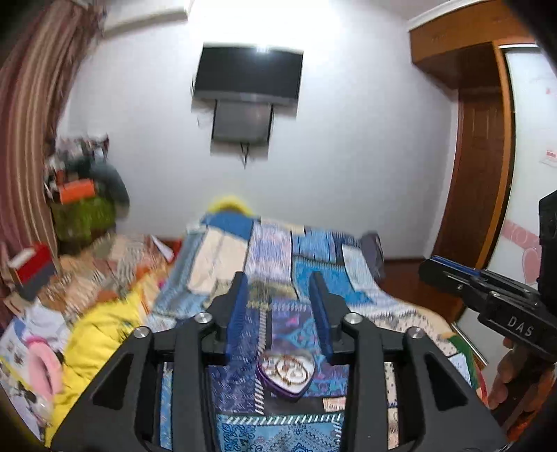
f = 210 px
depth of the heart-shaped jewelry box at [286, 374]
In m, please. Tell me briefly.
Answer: 0.29 m or so.
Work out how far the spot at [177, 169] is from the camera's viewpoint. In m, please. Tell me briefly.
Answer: Roughly 1.43 m.
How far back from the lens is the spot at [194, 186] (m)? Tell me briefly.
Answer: Its depth is about 1.50 m.
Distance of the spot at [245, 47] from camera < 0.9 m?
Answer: no
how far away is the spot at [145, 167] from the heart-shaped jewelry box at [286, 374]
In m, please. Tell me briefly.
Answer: Around 1.66 m, point to point.
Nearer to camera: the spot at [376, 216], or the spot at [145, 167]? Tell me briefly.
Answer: The spot at [145, 167] is nearer the lens.
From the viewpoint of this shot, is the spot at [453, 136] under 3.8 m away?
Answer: yes
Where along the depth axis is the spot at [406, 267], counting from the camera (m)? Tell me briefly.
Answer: That's 1.98 m.
